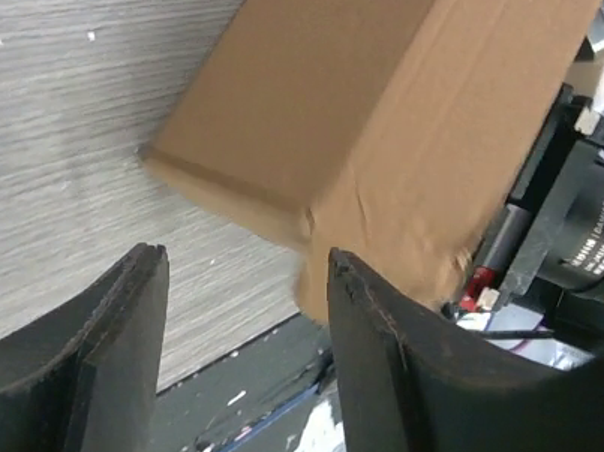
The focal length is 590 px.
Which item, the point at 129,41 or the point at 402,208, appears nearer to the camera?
the point at 402,208

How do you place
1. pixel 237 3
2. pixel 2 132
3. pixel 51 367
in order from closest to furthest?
pixel 51 367 → pixel 2 132 → pixel 237 3

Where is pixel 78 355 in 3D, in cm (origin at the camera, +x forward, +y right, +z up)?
(8.1, -3.1, -1.8)

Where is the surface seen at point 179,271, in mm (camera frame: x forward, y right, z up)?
(277, -58, -21)

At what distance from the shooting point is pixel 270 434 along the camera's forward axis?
36.8 centimetres

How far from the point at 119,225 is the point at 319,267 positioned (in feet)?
0.317

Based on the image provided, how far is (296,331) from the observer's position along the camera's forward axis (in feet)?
1.186

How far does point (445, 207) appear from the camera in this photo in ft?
0.673

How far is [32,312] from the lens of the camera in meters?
0.226

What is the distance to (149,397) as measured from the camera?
5.01 inches

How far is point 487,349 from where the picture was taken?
0.088m

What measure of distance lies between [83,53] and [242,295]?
15.5 cm

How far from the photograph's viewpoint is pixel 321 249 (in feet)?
0.639

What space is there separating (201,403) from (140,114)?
16.2 cm

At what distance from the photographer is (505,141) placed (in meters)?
0.210

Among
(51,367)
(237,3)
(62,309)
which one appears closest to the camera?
(51,367)

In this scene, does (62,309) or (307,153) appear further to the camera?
(307,153)

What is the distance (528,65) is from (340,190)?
0.084m

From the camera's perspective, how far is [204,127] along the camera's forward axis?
0.232 metres

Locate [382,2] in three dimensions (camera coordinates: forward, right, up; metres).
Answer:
(0.220, 0.030, 0.085)

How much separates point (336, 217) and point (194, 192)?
6.6 cm

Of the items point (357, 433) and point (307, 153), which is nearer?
point (357, 433)

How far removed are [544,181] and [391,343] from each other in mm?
173
